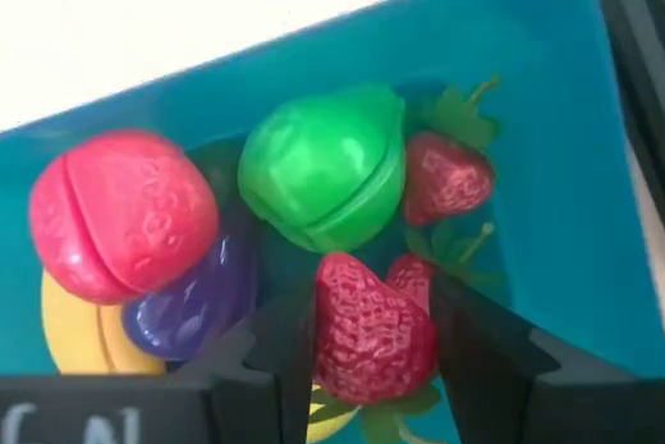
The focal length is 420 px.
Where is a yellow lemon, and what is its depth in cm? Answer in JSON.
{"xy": [322, 429], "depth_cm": 13.2}
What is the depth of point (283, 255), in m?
0.156
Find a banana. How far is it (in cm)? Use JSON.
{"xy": [92, 349], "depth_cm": 13.4}
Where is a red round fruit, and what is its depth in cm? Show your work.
Location: (124, 219)
Edge pixels: (41, 258), (201, 174)
Size in pixels = sqrt((201 - 41)^2 + (258 - 174)^2) = 181 px
Physical size ≈ 4.1 cm
Distance from the camera = focal length * physical size / size in pixels = 420 * 4.1 / 181 = 9.5 cm
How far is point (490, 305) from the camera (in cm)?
8.3
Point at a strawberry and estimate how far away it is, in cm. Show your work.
Location: (376, 340)
Edge pixels: (375, 402), (377, 277)
Size in pixels = sqrt((377 - 375)^2 + (402 - 277)^2) = 125 px
Physical size ≈ 2.9 cm
Distance from the camera = focal length * physical size / size in pixels = 420 * 2.9 / 125 = 9.7 cm
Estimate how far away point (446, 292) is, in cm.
8.9
